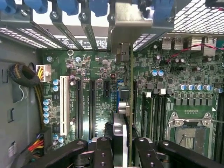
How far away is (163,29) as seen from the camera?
4.00 inches

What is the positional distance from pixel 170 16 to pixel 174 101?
0.497 ft

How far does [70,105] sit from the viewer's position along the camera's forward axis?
0.21 meters

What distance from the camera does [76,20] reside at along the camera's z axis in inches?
3.91

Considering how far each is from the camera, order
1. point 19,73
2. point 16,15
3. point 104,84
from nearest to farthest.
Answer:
point 16,15 → point 19,73 → point 104,84

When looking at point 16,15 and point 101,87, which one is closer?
point 16,15

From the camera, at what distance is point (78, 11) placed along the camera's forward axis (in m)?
0.09

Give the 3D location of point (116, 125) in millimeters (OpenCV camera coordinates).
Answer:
(5, 36, 124)

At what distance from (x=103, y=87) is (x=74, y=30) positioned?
108 mm

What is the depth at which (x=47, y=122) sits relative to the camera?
7.90 inches

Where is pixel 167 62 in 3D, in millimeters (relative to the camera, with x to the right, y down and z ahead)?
(78, -32, 193)

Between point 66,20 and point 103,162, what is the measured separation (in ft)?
0.32

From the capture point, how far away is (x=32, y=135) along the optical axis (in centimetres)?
19.2

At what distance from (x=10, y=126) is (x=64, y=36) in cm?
11.4

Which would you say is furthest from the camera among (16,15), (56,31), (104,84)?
(104,84)

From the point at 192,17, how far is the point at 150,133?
163 millimetres

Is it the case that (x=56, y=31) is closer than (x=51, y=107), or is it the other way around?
(x=56, y=31)

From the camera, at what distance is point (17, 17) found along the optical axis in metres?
0.10

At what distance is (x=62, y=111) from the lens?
0.644 ft

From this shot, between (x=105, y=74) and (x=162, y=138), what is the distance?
0.441 ft

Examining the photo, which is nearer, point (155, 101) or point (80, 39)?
point (80, 39)

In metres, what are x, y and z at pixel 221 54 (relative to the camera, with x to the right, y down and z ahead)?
(0.174, -0.049, 0.215)

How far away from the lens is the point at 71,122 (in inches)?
7.89
